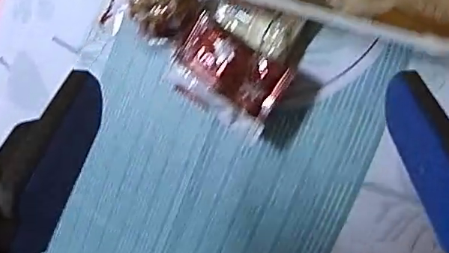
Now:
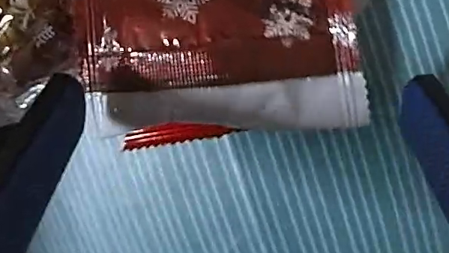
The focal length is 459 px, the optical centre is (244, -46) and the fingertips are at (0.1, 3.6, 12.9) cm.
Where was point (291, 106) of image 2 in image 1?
[231, 116]
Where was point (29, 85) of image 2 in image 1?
[157, 38]
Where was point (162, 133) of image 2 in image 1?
[187, 89]
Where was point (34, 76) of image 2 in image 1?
[161, 36]
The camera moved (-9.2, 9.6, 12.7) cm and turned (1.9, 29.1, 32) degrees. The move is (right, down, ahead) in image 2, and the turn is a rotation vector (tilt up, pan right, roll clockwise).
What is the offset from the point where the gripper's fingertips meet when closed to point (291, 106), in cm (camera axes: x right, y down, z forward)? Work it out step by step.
In image 1: (231, 116)
Lens distortion: small
Without the rotation = (231, 116) rotated by (-1.9, -29.1, -32) degrees = (96, 199)
Disparity in x = 96 - 291 = -195 px
Pixels from centre = 96 - 244 = -148 px
Depth = (focal length · move right - pixels from centre · move ahead) / disparity = (459 · (-9.2) - (-148) · 12.7) / (-195) = (-4222.8 - (-1879.6)) / (-195) = -2343.2 / (-195) = 12.0 cm
Right of the camera = (x - centre x) · depth / focal length = (291 - 244) · 12.0 / 459 = 1.2 cm
Down from the camera = (y - centre y) · depth / focal length = (106 - (-46)) · 12.0 / 459 = 4.0 cm
Offset = (right, down, depth) - fingertips = (1.2, 4.0, 12.0) - (0.1, 3.6, 12.9) = (1.1, 0.4, -0.9) cm
Would closing now pinch that exact spot? yes
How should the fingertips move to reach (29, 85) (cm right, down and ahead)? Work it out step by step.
In image 1: (157, 38)
Lens distortion: large, but it mostly cancels out here
Without the rotation = (157, 38) rotated by (-1.9, -29.1, -32) degrees = (-38, 190)
Disparity in y = 190 - 85 = 105 px
Pixels from centre = 190 - (-46) = 236 px
Depth = (focal length · move down - pixels from centre · move ahead) / disparity = (459 · 9.6 - 236 · 12.7) / 105 = (4406.4 - 2997.2) / 105 = 1409.2 / 105 = 13.4 cm
Right of the camera ≈ -7.0 cm
Down from the camera ≈ 4.3 cm
Offset = (right, down, depth) - fingertips = (-7.0, 4.3, 13.4) - (0.1, 3.6, 12.9) = (-7.1, 0.7, 0.5) cm
Would closing now pinch that exact spot? no
